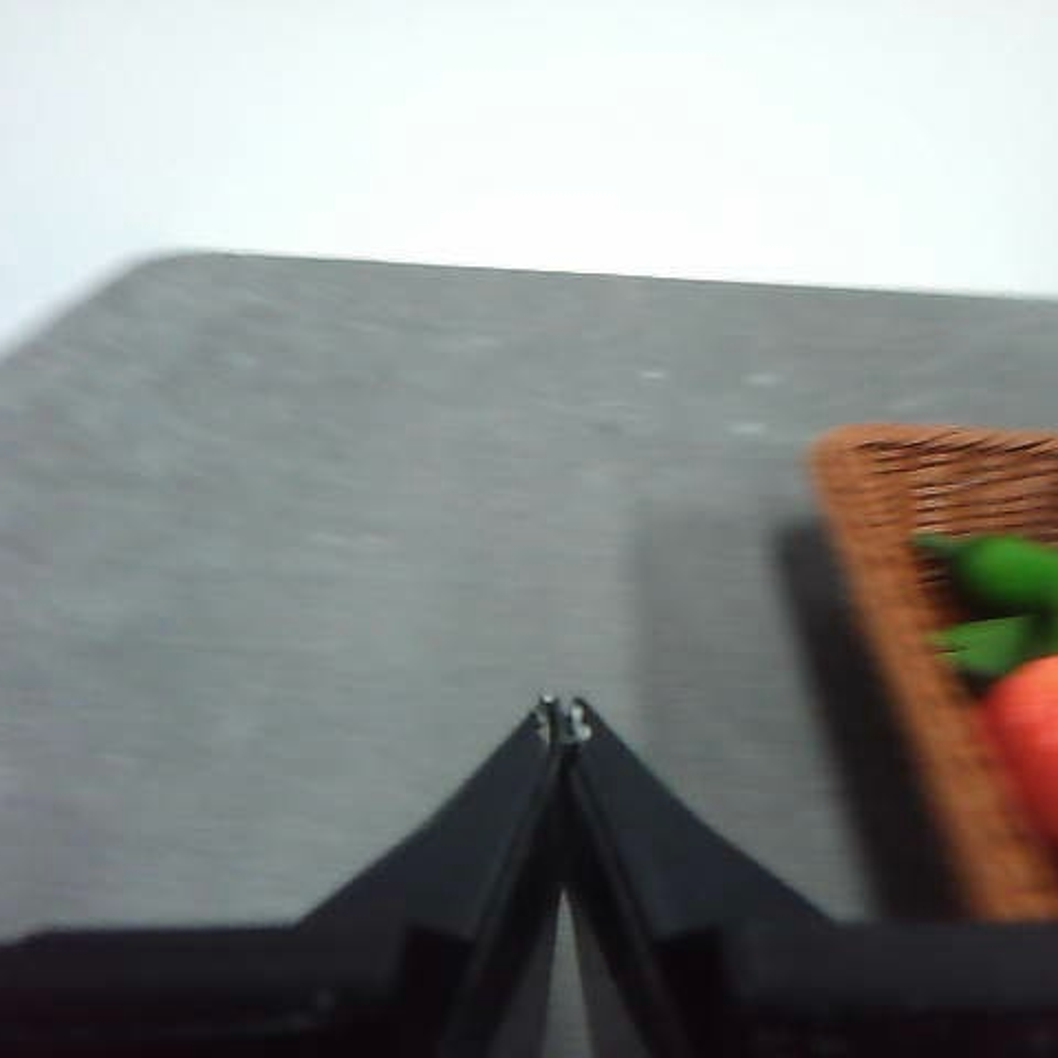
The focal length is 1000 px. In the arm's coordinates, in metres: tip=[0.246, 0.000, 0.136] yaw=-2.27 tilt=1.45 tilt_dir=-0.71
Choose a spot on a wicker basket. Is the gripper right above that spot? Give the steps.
Wicker basket: pixel (895, 483)
Where the gripper would land: below the image
Gap right in the image: about 0.131 m
Gap up in the image: about 0.247 m
Image right, in the arm's axes = (cos(yaw), sin(yaw)) = (cos(-2.27), sin(-2.27)) = (-0.644, -0.765)
Image up, in the arm's axes = (-sin(yaw), cos(yaw)) = (0.765, -0.644)
Move = gap right * image right + gap up * image up = 0.131 * (-0.644, -0.765) + 0.247 * (0.765, -0.644) = (0.105, -0.259) m
Goal = tip + move = (0.246, 0.000) + (0.105, -0.259) = (0.351, -0.259) m
Distance to move = sqrt(0.105^2 + (-0.259)^2) = 0.279 m
Lined up (within 0.02 m)? 0.279 >= 0.02, so no
